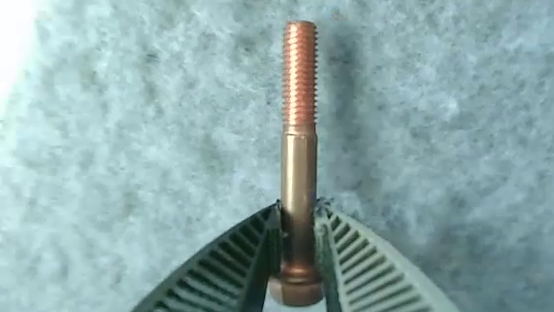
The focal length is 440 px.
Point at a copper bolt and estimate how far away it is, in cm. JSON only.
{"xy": [298, 156], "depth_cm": 12.0}
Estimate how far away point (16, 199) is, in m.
0.17
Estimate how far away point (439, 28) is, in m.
0.12
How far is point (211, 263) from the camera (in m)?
0.09
